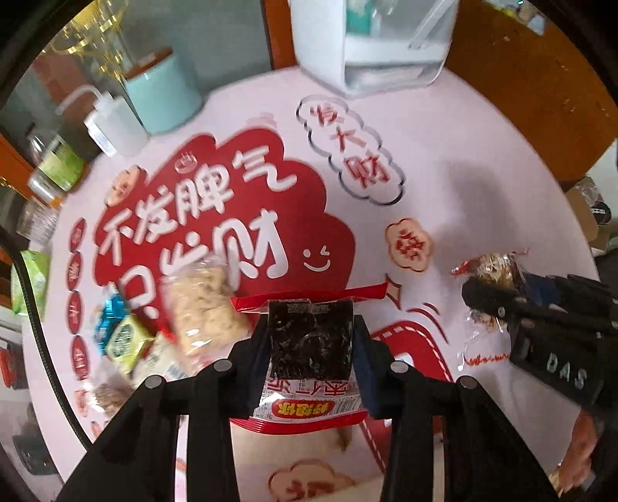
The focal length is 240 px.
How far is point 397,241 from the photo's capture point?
219mm

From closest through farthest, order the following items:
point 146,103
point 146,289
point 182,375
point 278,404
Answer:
point 278,404, point 182,375, point 146,289, point 146,103

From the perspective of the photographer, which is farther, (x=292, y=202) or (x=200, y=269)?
(x=292, y=202)

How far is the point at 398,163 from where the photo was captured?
252 mm

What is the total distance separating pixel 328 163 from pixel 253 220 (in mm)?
107

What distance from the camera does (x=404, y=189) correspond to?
0.239 meters

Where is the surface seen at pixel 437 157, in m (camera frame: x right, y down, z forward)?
(0.171, -0.137, 0.256)

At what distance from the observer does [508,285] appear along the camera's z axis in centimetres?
10.3

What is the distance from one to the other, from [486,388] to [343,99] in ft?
1.384

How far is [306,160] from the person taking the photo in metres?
0.258

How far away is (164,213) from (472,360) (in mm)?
372

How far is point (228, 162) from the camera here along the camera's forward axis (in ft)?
0.869

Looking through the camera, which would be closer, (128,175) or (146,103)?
(146,103)

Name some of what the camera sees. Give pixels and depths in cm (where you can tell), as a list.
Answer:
- white squeeze bottle (116, 124)
- teal cup (162, 97): 24.1 cm
- pale crumbly snack bag (205, 305): 17.7 cm

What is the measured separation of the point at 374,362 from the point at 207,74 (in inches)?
20.91

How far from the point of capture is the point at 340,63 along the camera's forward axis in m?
0.233

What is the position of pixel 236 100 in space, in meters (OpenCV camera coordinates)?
(-0.117, -0.267, 0.317)

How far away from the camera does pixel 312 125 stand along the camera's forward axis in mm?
280
